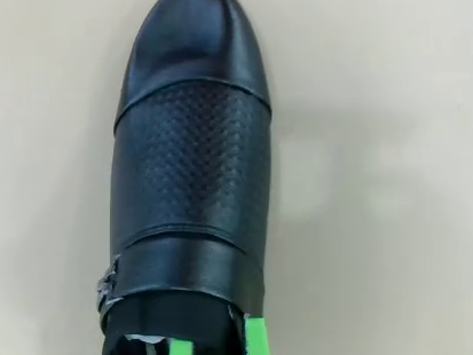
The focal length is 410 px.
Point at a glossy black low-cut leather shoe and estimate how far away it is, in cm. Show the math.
Position in the image: (189, 197)
Opposite edges: (112, 220), (264, 235)
Span in the image = sqrt((264 - 112)^2 + (235 - 220)^2) = 153 px
Real span ≈ 6.4 cm
Depth = focal length * real span / span in the image = 410 * 6.4 / 153 = 17.2 cm
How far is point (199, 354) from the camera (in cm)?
13.8
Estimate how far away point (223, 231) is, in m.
0.16
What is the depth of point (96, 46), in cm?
23.3
